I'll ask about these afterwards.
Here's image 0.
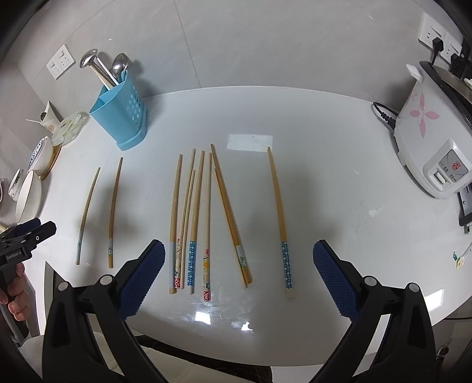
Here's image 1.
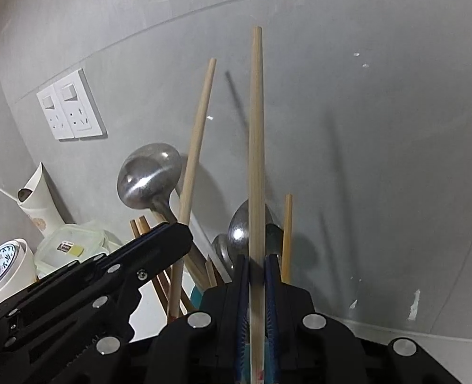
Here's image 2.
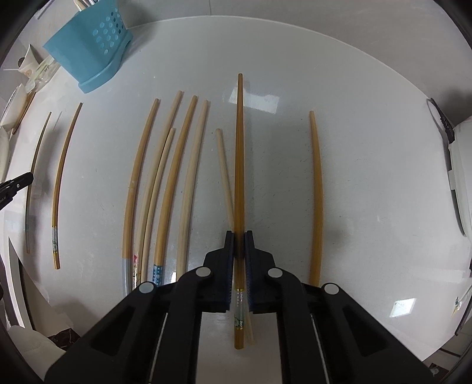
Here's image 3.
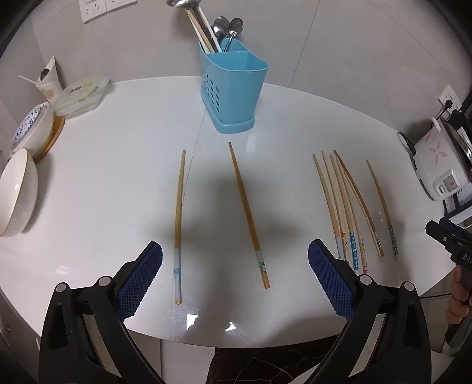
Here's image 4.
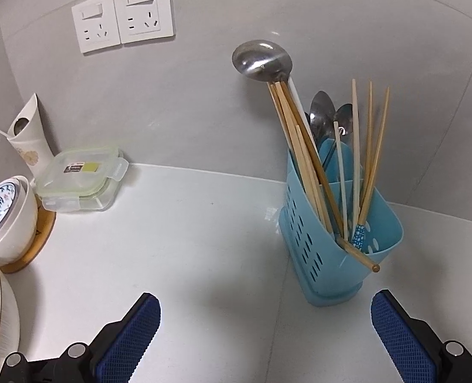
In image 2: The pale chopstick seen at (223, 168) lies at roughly 14.9 cm from the camera.
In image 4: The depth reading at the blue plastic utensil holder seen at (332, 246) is 21.2 cm.
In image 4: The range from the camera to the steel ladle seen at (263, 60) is 24.5 cm.
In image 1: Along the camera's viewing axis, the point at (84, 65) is 27.5 cm out.
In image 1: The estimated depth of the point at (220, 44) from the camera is 18.6 cm.
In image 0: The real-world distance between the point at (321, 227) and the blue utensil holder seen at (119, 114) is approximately 41.4 cm.
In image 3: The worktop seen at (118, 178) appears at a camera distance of 26.7 cm.
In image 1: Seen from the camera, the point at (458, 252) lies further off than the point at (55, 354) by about 10.7 cm.
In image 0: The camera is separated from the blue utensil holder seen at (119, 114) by 27.7 cm.
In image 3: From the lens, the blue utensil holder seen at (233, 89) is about 23.3 cm away.
